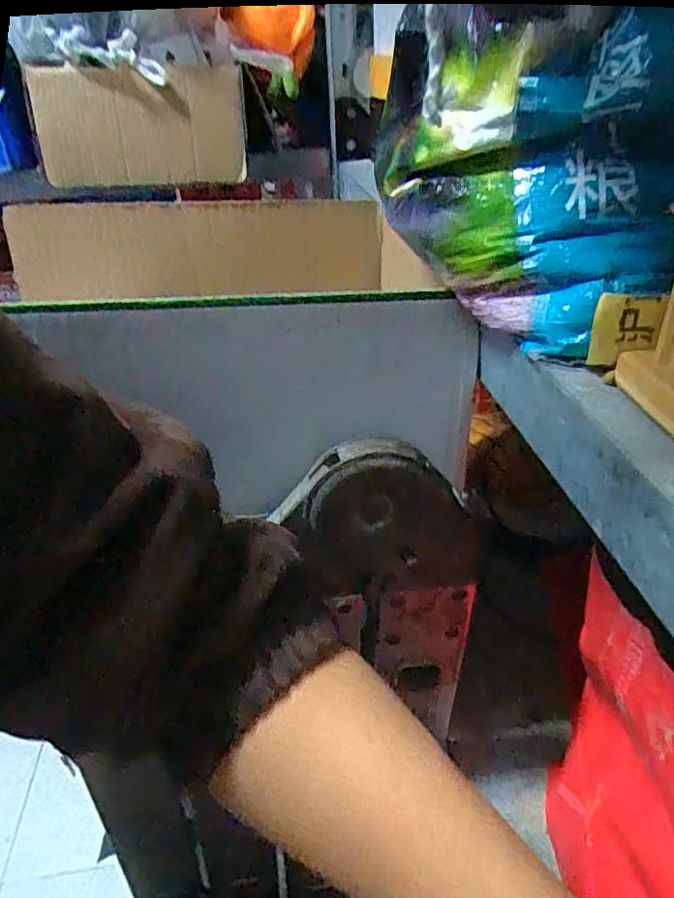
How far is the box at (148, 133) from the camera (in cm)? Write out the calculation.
Endpoints: (33, 124), (244, 124)
True span ~ 24.6 cm
Span in the image = 244 - 33 = 211 px
Focal length ~ 580 px
Depth = focal length * true span / span in the image = 580 * 24.6 / 211 = 67.6 cm
